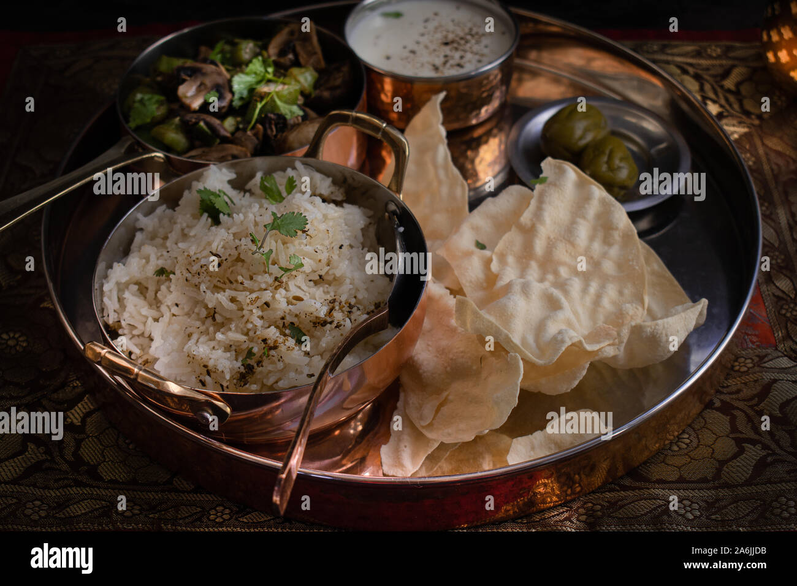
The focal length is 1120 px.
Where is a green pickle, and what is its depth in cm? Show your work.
Position in the image: (572, 132)
Endpoints: (542, 149), (602, 114)
Apparent size = sqrt((602 - 542)^2 + (149 - 114)^2) = 69 px
Physical size ≈ 3.4 cm
Distance = focal length * physical size / apparent size = 1120 * 3.4 / 69 = 55.2 cm
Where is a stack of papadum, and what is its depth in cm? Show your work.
Position in the image: (522, 314)
Endpoints: (468, 471), (573, 167)
Apparent size = sqrt((573 - 468)^2 + (471 - 167)^2) = 322 px
Physical size ≈ 13.3 cm
Distance = focal length * physical size / apparent size = 1120 * 13.3 / 322 = 46.3 cm
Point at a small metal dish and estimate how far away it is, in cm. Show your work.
Position in the image: (622, 126)
Endpoints: (509, 134), (690, 153)
Apparent size = sqrt((690 - 509)^2 + (153 - 134)^2) = 182 px
Physical size ≈ 9.2 cm
Distance = focal length * physical size / apparent size = 1120 * 9.2 / 182 = 56.6 cm
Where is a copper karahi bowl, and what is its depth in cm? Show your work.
Position in the image: (284, 403)
Endpoints: (177, 417), (406, 144)
Apparent size = sqrt((406 - 177)^2 + (417 - 144)^2) = 356 px
Physical size ≈ 13.9 cm
Distance = focal length * physical size / apparent size = 1120 * 13.9 / 356 = 43.7 cm
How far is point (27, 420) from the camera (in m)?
0.479
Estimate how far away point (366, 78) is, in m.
0.570
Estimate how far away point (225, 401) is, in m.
0.411
